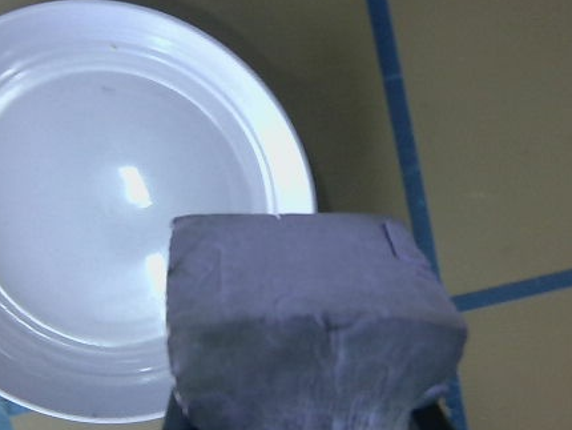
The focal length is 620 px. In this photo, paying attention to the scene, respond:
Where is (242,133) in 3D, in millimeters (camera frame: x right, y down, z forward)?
(-21, -39, 292)

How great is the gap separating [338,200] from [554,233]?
11.3 cm

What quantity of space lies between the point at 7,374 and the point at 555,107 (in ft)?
0.990

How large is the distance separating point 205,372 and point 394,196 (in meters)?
0.197

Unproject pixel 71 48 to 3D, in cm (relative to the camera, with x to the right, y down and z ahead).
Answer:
(-9.8, -7.6, 27.1)

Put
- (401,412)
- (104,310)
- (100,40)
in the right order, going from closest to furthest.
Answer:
(401,412) → (100,40) → (104,310)

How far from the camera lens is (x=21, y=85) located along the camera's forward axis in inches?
10.88

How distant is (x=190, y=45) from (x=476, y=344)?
0.702 feet

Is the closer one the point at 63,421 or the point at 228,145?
the point at 228,145

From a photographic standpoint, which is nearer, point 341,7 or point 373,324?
point 373,324

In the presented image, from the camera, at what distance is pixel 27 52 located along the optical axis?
0.267 metres

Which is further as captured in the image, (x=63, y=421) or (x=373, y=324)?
(x=63, y=421)

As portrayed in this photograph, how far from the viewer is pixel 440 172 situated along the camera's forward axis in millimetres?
311

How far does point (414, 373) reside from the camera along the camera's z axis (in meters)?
0.139

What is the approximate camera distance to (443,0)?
0.950 feet

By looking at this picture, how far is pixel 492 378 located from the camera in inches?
13.51

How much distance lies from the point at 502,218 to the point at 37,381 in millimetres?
249

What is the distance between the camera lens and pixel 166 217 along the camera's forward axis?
0.304 metres

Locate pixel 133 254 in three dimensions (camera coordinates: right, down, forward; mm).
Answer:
(-77, 20, 308)

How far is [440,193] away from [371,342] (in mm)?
192

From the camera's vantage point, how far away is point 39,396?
30.5 cm

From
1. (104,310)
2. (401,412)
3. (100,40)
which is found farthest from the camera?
(104,310)

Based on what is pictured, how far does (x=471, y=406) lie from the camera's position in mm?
347
